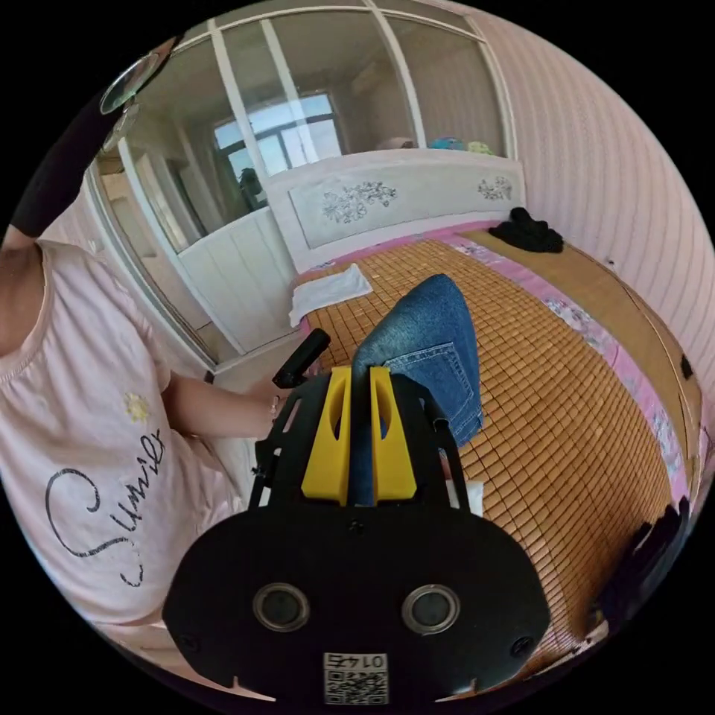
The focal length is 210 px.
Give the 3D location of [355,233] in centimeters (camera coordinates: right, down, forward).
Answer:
(-1.7, -72.1, 100.8)

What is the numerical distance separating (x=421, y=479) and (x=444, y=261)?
1036 millimetres

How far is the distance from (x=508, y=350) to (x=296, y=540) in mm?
646

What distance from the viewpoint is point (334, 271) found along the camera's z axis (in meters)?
0.973

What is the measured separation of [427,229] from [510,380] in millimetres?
1076

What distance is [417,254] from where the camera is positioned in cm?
94.6

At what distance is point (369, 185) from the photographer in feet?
2.768

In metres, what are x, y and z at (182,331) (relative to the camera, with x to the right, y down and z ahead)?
(-1.252, -0.249, 1.164)

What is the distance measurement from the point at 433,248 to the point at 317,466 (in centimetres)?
119.5

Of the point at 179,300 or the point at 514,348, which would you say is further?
the point at 179,300

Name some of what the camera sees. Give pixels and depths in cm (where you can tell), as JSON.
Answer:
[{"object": "mat", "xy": [558, 417]}, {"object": "black garment", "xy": [529, 231]}, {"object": "white cloth", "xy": [328, 291], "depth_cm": 84.2}, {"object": "jeans", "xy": [436, 349]}]

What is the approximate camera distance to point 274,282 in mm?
1188

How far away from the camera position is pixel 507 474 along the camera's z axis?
1.072 ft

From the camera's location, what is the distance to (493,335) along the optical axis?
0.546 meters

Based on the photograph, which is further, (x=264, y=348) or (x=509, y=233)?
(x=264, y=348)

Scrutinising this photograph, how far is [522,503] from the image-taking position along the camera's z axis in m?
0.282

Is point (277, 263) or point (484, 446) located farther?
point (277, 263)

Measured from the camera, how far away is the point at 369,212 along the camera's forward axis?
3.107 ft
